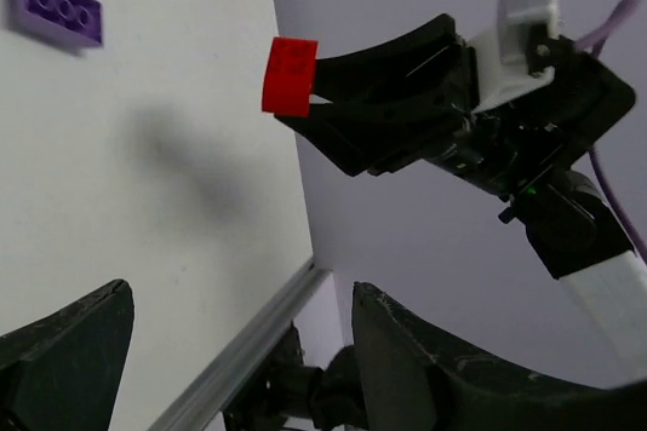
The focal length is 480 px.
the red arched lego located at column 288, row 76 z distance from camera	12 inches
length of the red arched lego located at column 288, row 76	2 inches
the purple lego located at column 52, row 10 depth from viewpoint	12 inches
